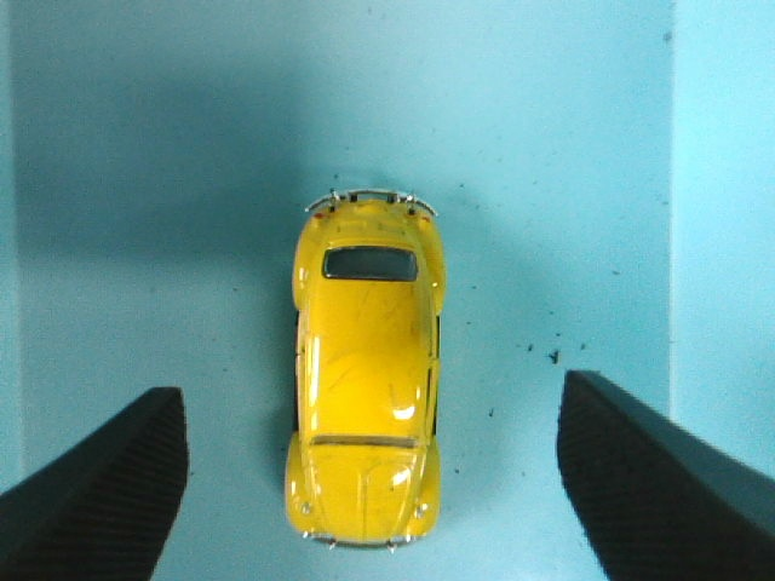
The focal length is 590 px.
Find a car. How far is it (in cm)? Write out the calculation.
Location: (369, 271)
Edges: (296, 367), (439, 370)
Span in pixels = √((439 − 296)² + (370 − 367)²) = 143 px
True span ≈ 3.9 cm
Depth = focal length × true span ÷ span in pixels = 590 × 3.9 ÷ 143 = 16.1 cm
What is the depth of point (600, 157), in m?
0.199
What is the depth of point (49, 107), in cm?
19.5
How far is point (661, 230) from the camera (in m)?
0.199
